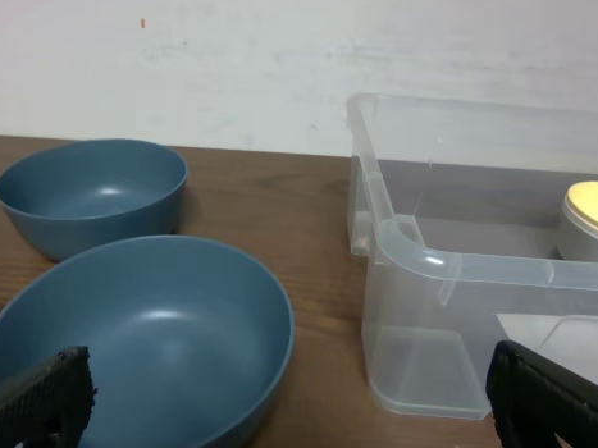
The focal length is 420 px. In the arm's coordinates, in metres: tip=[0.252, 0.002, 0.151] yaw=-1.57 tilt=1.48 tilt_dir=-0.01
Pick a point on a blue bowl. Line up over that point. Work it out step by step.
Blue bowl: at (90, 193)
Spot straight below the gripper: below the picture
Error right in the picture ≈ -0.203 m
Error up in the picture ≈ 0.343 m
Picture right, in the arm's axes = (cos(yaw), sin(yaw)) = (cos(-1.57), sin(-1.57)) = (0.001, -1.000)
Picture up, in the arm's axes = (-sin(yaw), cos(yaw)) = (1.000, 0.001)
Move = error right * picture right + error up * picture up = -0.203 * (0.001, -1.000) + 0.343 * (1.000, 0.001) = (0.343, 0.203) m
Goal = tip + move = (0.252, 0.002) + (0.343, 0.203) = (0.595, 0.205) m
Distance to move = sqrt(0.343^2 + 0.203^2) = 0.399 m
Lined up already (within 0.02 m)? 0.399 >= 0.02, so no
